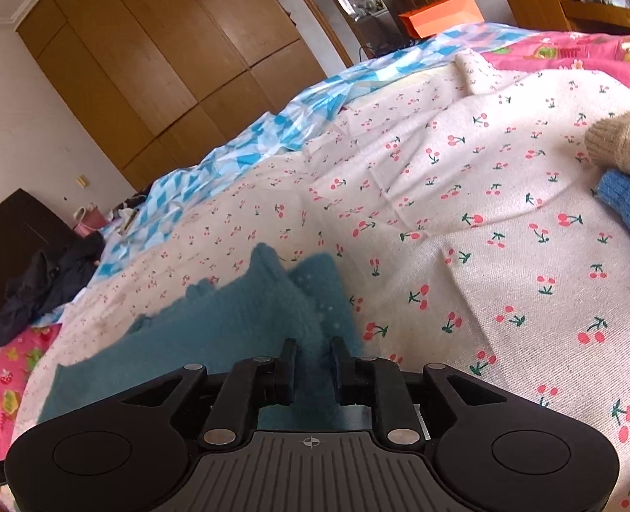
Operator: Give the pixel coordinates of the orange box.
Robot: (442, 14)
